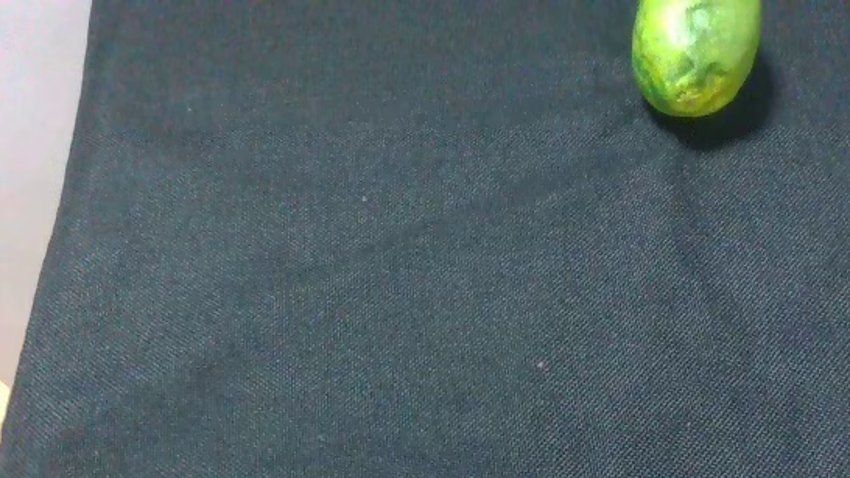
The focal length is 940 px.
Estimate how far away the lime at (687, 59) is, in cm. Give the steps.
Real size ≈ 5.8 cm
Opposite edges: (632, 59), (755, 59)
Apparent size = 755 - 632 = 123 px
Distance from the camera = focal length · real size / apparent size = 940 · 5.8 / 123 = 44.3 cm
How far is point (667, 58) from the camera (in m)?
0.450
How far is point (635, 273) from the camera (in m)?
0.440
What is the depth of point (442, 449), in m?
0.400
